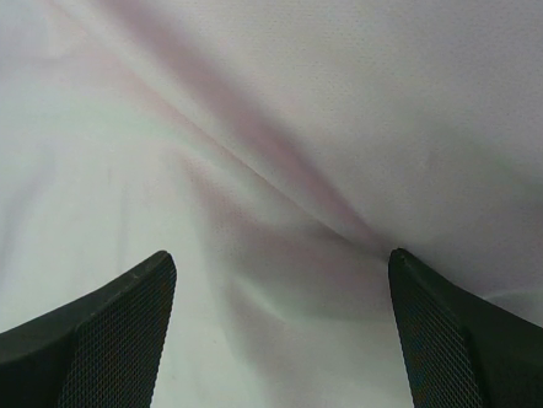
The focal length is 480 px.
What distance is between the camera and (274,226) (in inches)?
6.78

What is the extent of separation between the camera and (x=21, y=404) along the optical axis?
0.07 metres

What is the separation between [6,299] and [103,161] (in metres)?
0.15

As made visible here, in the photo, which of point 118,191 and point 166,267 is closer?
point 166,267

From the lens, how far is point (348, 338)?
17.1 cm

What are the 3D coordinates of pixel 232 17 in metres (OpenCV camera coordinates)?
(-0.012, -0.059, 0.153)

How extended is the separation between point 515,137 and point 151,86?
4.98 inches

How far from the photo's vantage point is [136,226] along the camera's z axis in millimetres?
214

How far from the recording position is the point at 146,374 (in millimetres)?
123

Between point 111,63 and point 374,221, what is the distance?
0.388 ft

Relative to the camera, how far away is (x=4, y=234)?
0.923 ft

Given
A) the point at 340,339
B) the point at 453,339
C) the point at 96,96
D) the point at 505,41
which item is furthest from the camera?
the point at 96,96

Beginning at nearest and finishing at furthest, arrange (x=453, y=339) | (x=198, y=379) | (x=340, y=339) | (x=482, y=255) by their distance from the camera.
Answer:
1. (x=453, y=339)
2. (x=482, y=255)
3. (x=340, y=339)
4. (x=198, y=379)

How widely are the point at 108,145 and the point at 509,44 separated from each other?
157mm

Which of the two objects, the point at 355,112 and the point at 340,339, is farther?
the point at 340,339

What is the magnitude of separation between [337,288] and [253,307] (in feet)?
0.14

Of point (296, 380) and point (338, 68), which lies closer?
point (338, 68)

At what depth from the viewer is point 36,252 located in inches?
10.62

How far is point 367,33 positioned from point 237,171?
6.7 cm

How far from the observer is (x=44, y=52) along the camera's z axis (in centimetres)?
20.8

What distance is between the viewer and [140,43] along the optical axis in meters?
0.18

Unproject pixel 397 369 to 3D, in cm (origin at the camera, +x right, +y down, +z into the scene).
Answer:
(4.3, 5.7, 16.3)

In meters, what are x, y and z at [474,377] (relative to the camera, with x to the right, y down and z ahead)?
(0.033, 0.028, 0.076)
